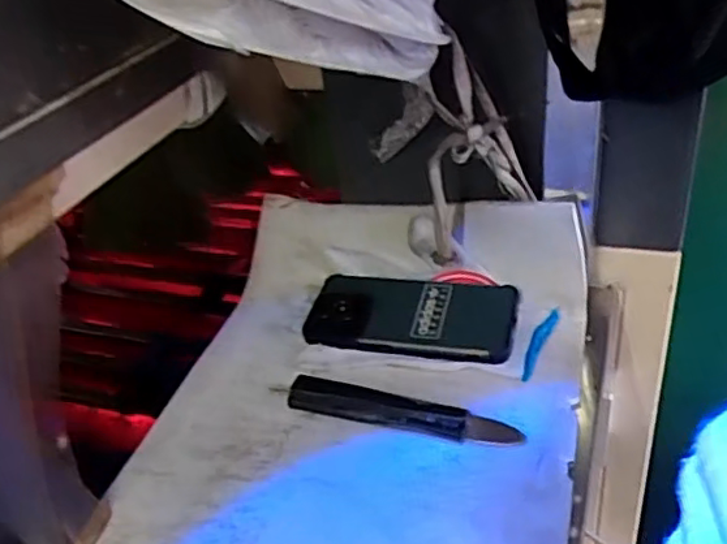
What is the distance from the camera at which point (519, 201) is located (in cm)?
58.4

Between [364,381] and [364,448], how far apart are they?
0.069 m

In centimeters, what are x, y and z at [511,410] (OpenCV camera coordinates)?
(10.6, 9.9, 52.7)

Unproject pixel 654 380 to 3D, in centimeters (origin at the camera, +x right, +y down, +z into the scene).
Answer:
(27.4, 10.2, 69.4)

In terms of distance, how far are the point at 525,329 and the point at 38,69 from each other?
0.381 m

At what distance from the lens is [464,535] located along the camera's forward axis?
43.8 cm

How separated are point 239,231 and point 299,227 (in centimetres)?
17.7

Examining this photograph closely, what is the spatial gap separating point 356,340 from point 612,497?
355 millimetres

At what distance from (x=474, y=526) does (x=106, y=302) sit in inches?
18.62

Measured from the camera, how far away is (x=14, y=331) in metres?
0.409

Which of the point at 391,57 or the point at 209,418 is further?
the point at 209,418

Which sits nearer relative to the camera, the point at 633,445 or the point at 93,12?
the point at 93,12

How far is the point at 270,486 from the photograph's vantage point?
487 millimetres

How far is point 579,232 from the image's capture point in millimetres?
571

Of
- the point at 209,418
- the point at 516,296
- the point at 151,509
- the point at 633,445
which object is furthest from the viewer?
the point at 633,445

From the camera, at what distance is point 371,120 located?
0.612 meters

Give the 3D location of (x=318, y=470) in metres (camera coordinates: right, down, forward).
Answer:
(-0.030, 0.134, 0.495)

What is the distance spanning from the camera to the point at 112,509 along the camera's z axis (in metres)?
0.481

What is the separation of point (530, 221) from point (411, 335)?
0.440 feet

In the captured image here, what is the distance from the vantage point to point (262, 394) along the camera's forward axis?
56.0cm

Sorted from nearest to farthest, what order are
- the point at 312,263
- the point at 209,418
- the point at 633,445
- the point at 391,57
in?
the point at 391,57, the point at 209,418, the point at 312,263, the point at 633,445

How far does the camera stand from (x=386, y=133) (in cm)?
61.2

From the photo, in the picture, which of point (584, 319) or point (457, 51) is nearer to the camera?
point (457, 51)
